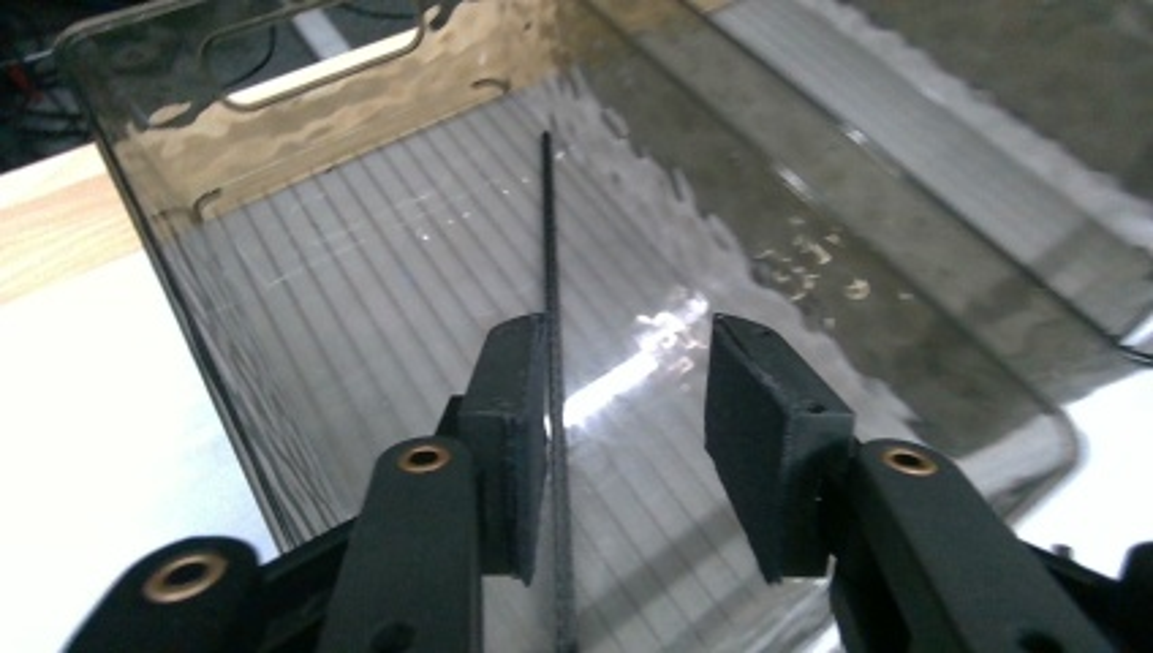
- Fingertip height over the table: 9.5 cm
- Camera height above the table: 19.7 cm
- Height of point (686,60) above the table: 5.7 cm
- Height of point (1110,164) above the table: 1.7 cm
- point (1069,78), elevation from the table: 3.8 cm
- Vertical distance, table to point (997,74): 2.3 cm
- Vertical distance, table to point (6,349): 0.0 cm
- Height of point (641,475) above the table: 0.0 cm
